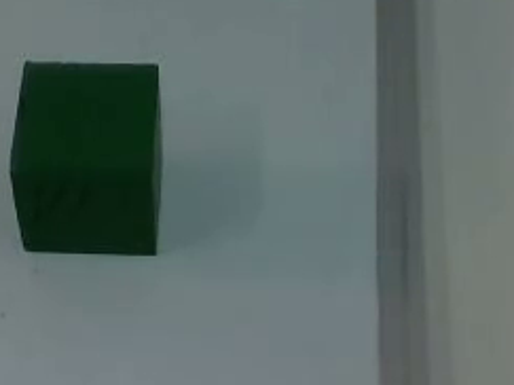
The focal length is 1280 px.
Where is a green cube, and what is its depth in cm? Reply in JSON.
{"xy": [89, 121], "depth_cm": 44.0}
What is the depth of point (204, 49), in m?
0.534
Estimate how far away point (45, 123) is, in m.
0.440
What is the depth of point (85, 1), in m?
0.555
